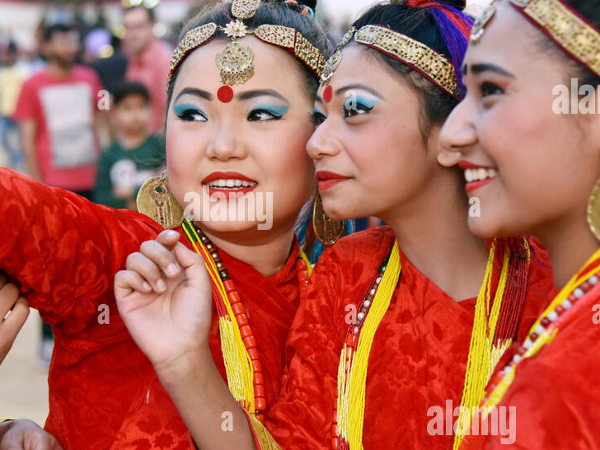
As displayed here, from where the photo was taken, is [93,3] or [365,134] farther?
[93,3]

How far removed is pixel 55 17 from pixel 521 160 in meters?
21.8

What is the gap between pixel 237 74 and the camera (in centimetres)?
248

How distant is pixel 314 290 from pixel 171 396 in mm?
520

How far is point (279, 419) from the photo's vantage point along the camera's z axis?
2.29m

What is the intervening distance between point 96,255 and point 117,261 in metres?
0.09

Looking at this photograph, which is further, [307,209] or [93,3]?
[93,3]

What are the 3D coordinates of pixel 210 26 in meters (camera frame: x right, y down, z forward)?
(-0.24, -0.52, 2.61)

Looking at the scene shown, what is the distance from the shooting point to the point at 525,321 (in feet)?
7.68

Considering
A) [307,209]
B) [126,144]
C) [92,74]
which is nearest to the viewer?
[307,209]

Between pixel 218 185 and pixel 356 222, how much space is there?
97 centimetres

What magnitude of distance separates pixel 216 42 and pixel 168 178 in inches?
15.0

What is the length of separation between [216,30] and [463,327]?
99 centimetres

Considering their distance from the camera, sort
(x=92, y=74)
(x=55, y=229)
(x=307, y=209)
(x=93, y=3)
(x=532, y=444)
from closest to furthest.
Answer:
(x=532, y=444) → (x=55, y=229) → (x=307, y=209) → (x=92, y=74) → (x=93, y=3)

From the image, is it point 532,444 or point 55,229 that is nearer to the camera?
point 532,444

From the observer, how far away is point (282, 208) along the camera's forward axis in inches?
98.8

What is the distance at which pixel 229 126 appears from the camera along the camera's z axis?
2.46 m

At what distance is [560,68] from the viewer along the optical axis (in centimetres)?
192

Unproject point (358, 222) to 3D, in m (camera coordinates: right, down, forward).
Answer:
(0.21, -0.01, 3.60)

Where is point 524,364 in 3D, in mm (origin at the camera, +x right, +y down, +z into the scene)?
(402, 251, 1817)

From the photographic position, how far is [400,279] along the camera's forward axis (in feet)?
8.02

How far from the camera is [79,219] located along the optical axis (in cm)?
209

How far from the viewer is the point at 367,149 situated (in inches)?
93.3
